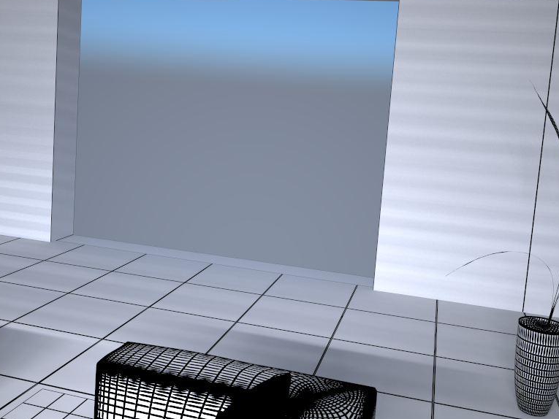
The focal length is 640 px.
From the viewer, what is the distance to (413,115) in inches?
186

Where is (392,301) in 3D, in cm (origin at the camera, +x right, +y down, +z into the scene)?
(82, 66, 479)

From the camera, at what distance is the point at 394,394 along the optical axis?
330 centimetres

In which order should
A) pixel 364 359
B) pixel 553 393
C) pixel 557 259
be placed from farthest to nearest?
pixel 557 259
pixel 364 359
pixel 553 393

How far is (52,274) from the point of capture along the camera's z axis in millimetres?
4764

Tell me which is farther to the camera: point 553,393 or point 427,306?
point 427,306

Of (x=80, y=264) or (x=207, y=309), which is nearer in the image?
(x=207, y=309)

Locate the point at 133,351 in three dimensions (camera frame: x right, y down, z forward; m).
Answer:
(-0.49, 0.48, 2.19)

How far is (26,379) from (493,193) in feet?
10.8

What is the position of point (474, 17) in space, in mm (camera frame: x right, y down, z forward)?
(1376, -1354, 4523)

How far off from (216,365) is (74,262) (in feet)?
10.9

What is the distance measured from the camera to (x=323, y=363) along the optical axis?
3591 mm

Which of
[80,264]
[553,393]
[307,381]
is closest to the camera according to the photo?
[307,381]

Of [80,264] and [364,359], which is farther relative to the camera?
[80,264]

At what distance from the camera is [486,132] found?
182 inches

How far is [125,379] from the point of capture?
6.78 feet

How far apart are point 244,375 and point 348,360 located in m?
1.70

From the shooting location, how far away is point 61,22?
538cm

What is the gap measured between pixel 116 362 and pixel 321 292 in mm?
2876

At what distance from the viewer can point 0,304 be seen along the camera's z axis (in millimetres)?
4074

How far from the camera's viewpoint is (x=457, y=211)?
477 centimetres

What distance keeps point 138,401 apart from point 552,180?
139 inches

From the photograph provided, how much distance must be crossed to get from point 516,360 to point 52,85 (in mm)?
4213
